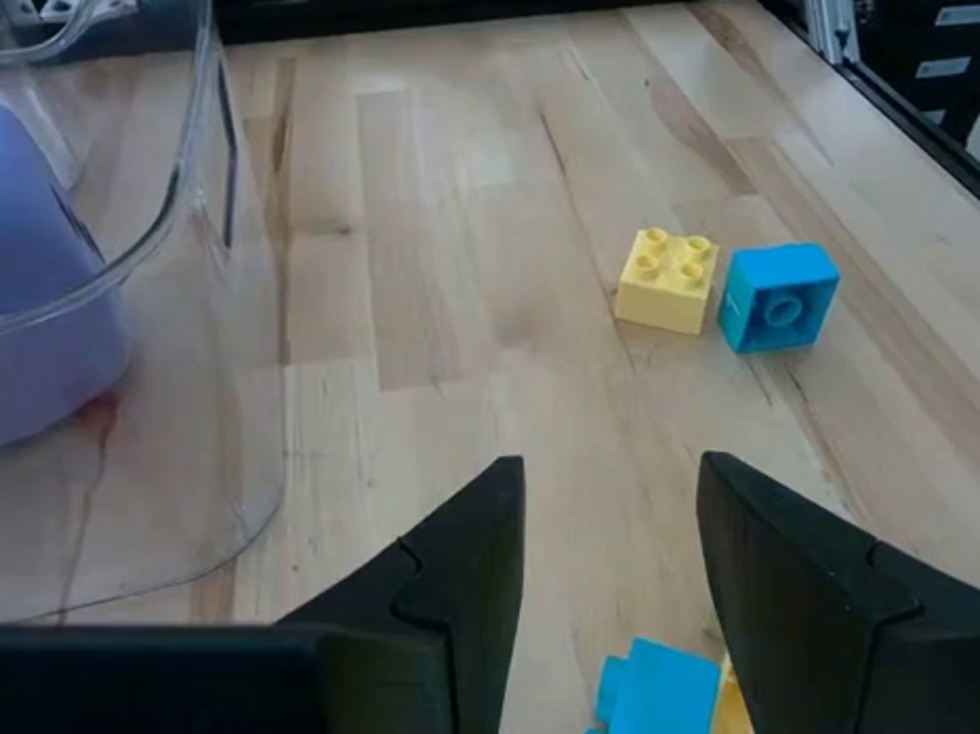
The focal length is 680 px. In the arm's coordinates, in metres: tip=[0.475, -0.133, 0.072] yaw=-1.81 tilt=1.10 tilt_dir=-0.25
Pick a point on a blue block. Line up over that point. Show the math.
Blue block: at (659, 688)
Where the gripper would land: (591, 668)
Offset right in the image ≈ 0.012 m
Offset up in the image ≈ -0.015 m
Image right, in the arm's axes = (cos(yaw), sin(yaw)) = (cos(-1.81), sin(-1.81)) = (-0.237, -0.972)
Image up, in the arm's axes = (-sin(yaw), cos(yaw)) = (0.972, -0.237)
Move = offset right × image right + offset up × image up = 0.012 × (-0.237, -0.972) + (-0.015) × (0.972, -0.237) = (-0.017, -0.008) m
New position = tip + move = (0.475, -0.133) + (-0.017, -0.008) = (0.458, -0.141) m
Length of the move = √((-0.017)² + (-0.008)²) = 0.019 m
Lined up before the move (within 0.02 m)? 0.019 < 0.02, so yes
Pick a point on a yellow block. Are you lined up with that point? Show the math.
Yellow block: at (669, 276)
Where the gripper would land: (591, 668)
Offset right in the image ≈ 0.032 m
Offset up in the image ≈ 0.129 m
Image right, in the arm's axes = (cos(yaw), sin(yaw)) = (cos(-1.81), sin(-1.81)) = (-0.237, -0.972)
Image up, in the arm's axes = (-sin(yaw), cos(yaw)) = (0.972, -0.237)
Move = offset right × image right + offset up × image up = 0.032 × (-0.237, -0.972) + 0.129 × (0.972, -0.237) = (0.118, -0.062) m
New position = tip + move = (0.475, -0.133) + (0.118, -0.062) = (0.593, -0.195) m
Length of the move = √(0.118² + (-0.062)²) = 0.133 m
Lined up (within 0.02 m)? 0.133 ≥ 0.02, so no
